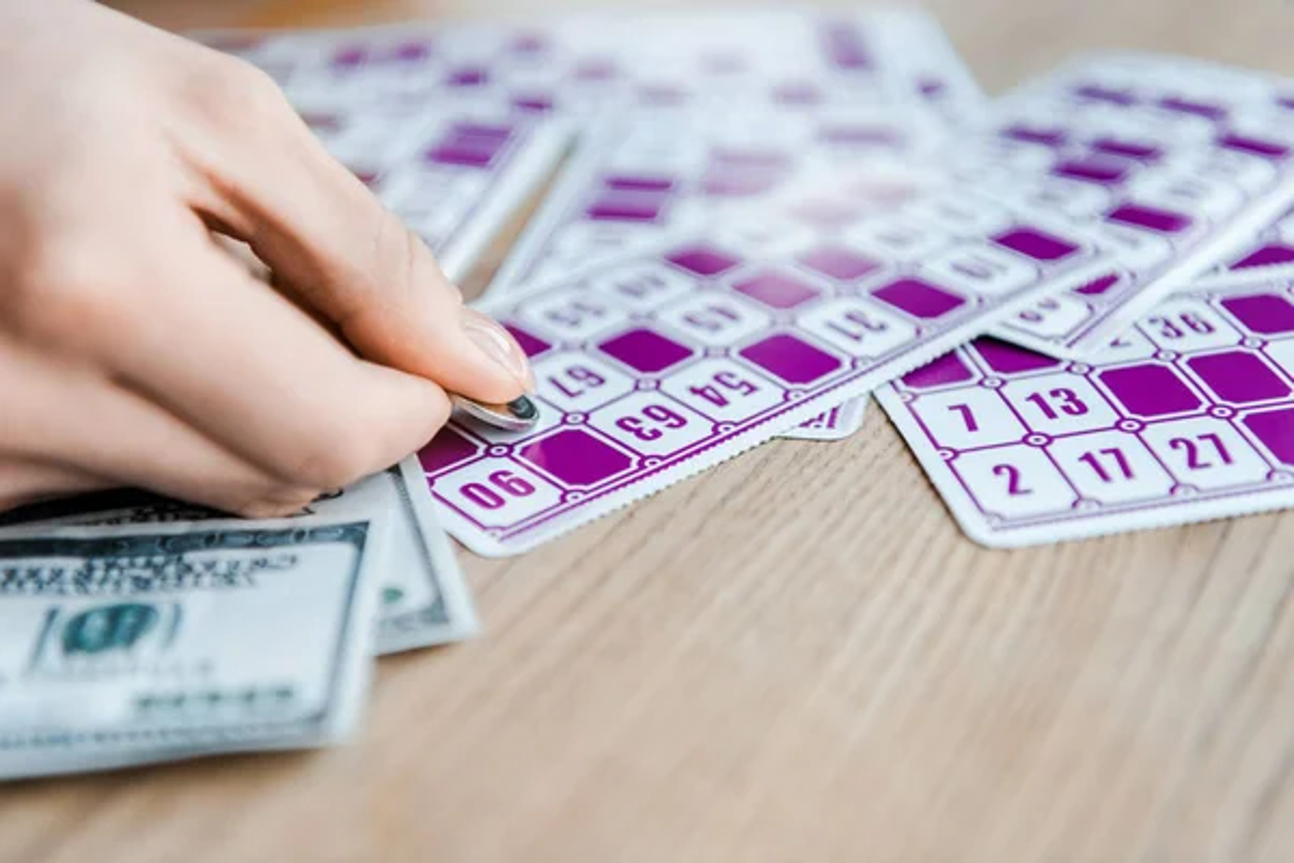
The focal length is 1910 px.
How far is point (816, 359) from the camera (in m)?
0.33
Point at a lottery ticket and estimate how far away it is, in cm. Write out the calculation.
Pixel: (738, 346)
Opposite edges: (428, 482), (1029, 216)
Apparent span = √((1029 − 428)² + (482 − 216)²) = 657 px
Physical span ≈ 11.5 cm
Distance from the camera = focal length × physical span / apparent span = 1910 × 11.5 / 657 = 33.4 cm
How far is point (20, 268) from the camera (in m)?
0.25
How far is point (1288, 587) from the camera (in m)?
0.27
